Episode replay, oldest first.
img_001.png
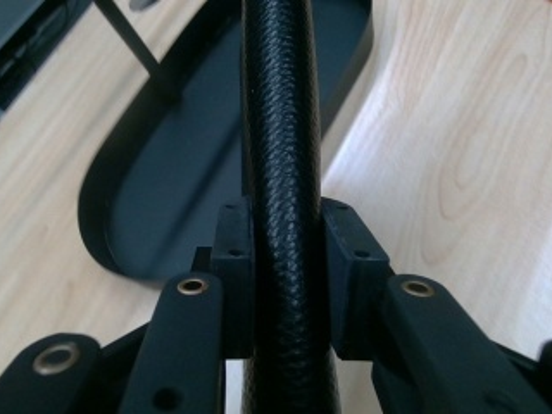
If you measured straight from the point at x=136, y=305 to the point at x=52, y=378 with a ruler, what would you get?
21.5 cm
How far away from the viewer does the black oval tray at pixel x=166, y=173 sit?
29.4 cm
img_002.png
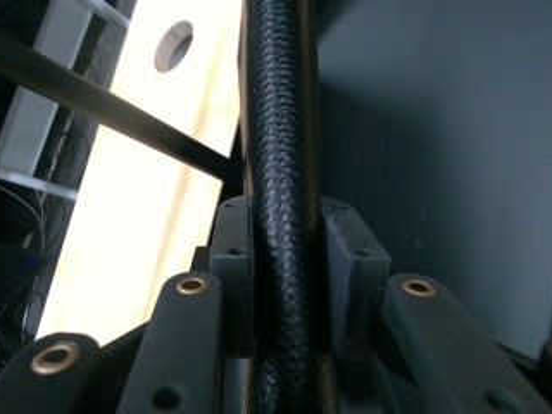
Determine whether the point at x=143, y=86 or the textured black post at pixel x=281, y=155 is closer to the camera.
the textured black post at pixel x=281, y=155
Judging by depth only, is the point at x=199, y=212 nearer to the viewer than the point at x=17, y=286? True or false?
true
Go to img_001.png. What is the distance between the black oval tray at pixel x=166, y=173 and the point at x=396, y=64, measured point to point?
19.2 cm
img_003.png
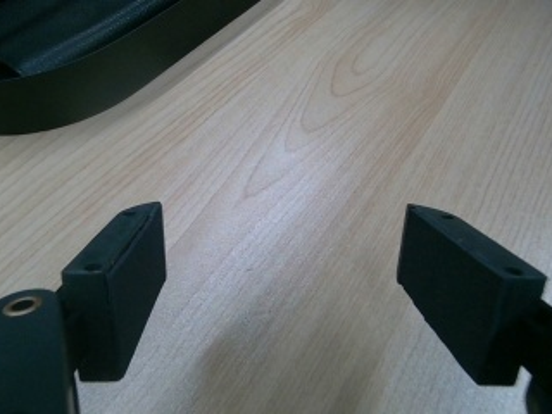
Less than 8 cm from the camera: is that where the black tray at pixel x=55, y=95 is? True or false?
false
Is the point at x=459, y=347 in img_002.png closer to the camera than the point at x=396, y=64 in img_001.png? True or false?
true
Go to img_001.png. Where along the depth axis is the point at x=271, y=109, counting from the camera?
10.3 cm
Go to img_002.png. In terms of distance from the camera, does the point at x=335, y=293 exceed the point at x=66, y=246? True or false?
false
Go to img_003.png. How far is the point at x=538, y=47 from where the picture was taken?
21.0 cm
